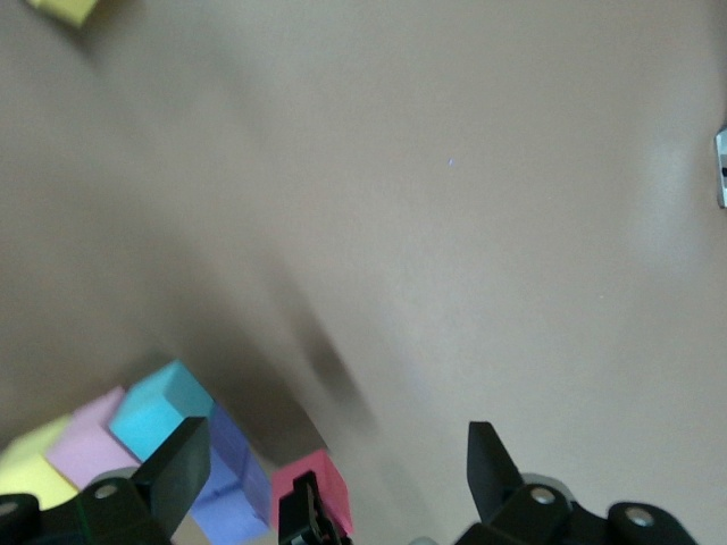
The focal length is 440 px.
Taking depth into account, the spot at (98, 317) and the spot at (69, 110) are 183 mm apart.
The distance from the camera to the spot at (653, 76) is 410 mm.
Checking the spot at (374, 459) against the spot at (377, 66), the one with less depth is the spot at (377, 66).
